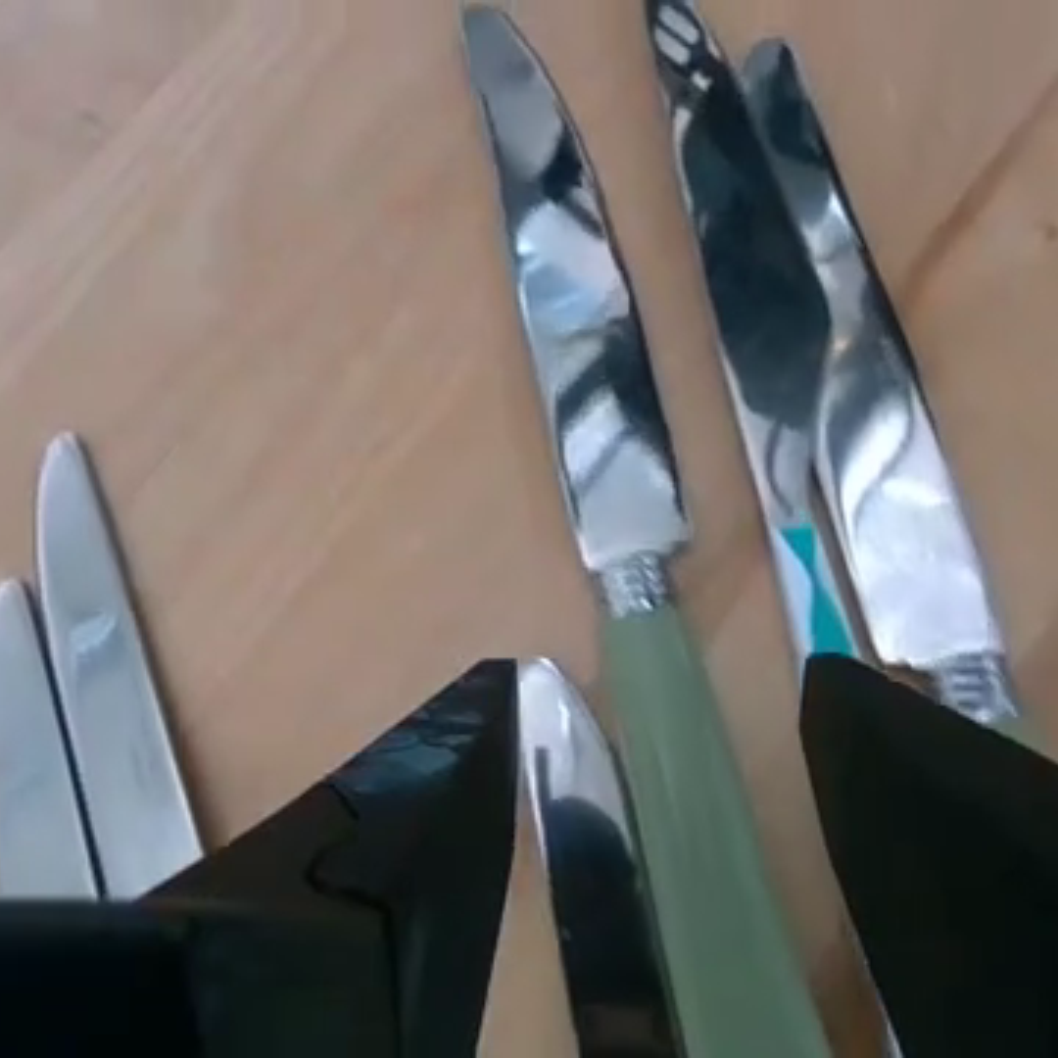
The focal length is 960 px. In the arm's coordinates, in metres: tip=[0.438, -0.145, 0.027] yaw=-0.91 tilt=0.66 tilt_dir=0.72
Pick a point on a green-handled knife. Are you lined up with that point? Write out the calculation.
Green-handled knife: at (703, 856)
Where the gripper would land if lowered straight down: (647, 727)
Gap right in the picture: about 0.008 m
Gap up in the picture: about -0.018 m
Picture right, in the arm's axes = (cos(yaw), sin(yaw)) = (cos(-0.91), sin(-0.91)) = (0.614, -0.790)
Picture up, in the arm's axes = (-sin(yaw), cos(yaw)) = (0.790, 0.614)
Move = gap right * picture right + gap up * picture up = 0.008 * (0.614, -0.790) + (-0.018) * (0.790, 0.614) = (-0.009, -0.017) m
Target = tip + move = (0.438, -0.145) + (-0.009, -0.017) = (0.429, -0.162) m
Length of the move = sqrt((-0.009)^2 + (-0.017)^2) = 0.019 m
Lined up (within 0.02 m)? 0.019 < 0.02, so yes
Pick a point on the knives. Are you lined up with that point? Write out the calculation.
Knives: at (574, 327)
Where the gripper would land if lowered straight down: (647, 727)
Gap right in the picture: about -0.010 m
Gap up in the picture: about 0.066 m
Picture right, in the arm's axes = (cos(yaw), sin(yaw)) = (cos(-0.91), sin(-0.91)) = (0.614, -0.790)
Picture up, in the arm's axes = (-sin(yaw), cos(yaw)) = (0.790, 0.614)
Move = gap right * picture right + gap up * picture up = -0.010 * (0.614, -0.790) + 0.066 * (0.790, 0.614) = (0.046, 0.048) m
Target = tip + move = (0.438, -0.145) + (0.046, 0.048) = (0.484, -0.097) m
Length of the move = sqrt(0.046^2 + 0.048^2) = 0.066 m
Lined up (within 0.02 m)? 0.066 >= 0.02, so no
